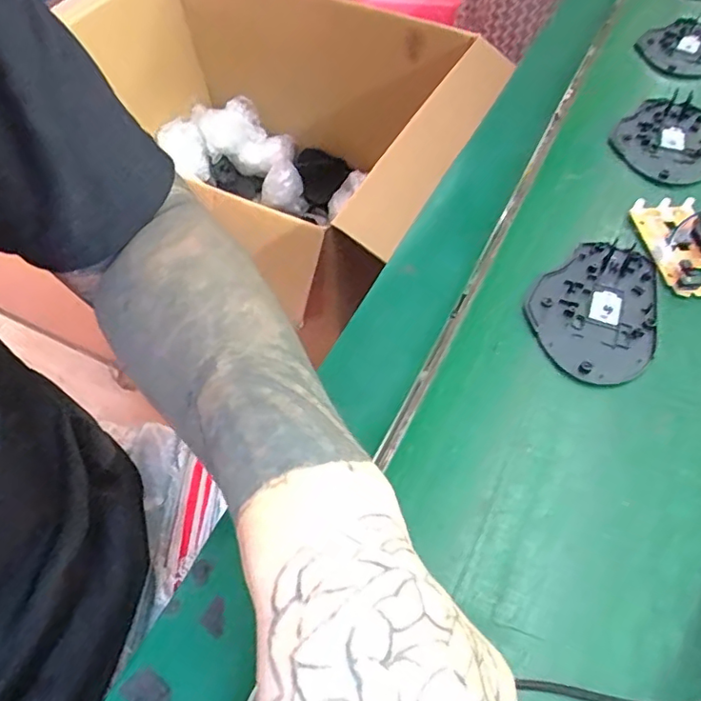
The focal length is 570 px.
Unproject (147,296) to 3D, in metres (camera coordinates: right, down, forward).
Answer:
(-0.091, -0.024, 0.257)

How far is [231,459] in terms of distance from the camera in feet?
0.632

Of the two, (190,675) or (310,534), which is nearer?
(310,534)

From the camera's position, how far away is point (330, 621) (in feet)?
0.510

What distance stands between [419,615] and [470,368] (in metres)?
0.176

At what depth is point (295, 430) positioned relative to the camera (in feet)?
0.644

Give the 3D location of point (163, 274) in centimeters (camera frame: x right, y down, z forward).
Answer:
(-8.5, -3.5, 26.2)

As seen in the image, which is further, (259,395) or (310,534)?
(259,395)

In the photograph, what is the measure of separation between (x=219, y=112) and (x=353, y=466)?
37.52 inches

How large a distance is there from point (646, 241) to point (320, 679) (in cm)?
34.4

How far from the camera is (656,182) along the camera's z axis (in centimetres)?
42.0

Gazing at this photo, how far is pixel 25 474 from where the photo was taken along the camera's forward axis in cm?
32.6

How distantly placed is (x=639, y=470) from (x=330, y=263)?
1.132ft

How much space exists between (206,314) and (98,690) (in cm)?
23.3

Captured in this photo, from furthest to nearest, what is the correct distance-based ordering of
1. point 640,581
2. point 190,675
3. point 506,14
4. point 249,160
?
point 506,14 > point 249,160 > point 640,581 > point 190,675

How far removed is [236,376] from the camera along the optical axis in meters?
0.217

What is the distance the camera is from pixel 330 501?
0.582 ft

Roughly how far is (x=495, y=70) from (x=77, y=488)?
652 mm

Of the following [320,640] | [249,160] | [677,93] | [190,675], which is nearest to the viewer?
[320,640]

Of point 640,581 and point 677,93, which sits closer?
point 640,581

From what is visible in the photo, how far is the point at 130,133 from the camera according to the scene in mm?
284

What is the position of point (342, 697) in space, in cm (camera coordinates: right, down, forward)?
(-0.2, 9.0, 14.8)

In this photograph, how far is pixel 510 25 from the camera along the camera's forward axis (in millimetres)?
1177
